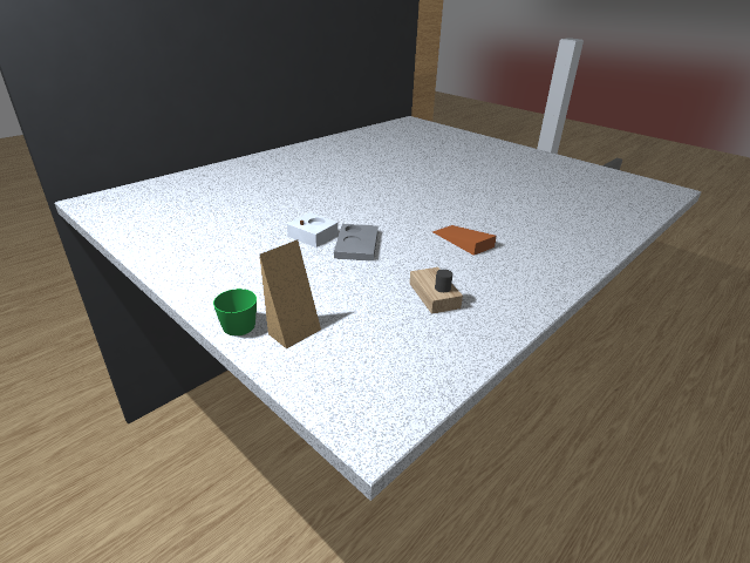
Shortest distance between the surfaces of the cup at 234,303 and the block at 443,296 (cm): 27
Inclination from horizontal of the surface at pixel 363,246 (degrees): 2
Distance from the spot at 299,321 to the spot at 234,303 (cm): 12
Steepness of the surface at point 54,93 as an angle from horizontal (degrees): 90
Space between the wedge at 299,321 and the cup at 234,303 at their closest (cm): 2
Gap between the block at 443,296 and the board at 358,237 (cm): 10
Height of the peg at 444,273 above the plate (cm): 3
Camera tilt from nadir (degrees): 58
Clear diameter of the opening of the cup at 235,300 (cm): 6
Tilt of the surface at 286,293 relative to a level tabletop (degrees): 72
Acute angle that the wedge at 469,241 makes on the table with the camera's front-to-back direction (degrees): 38
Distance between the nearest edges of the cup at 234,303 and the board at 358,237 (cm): 23
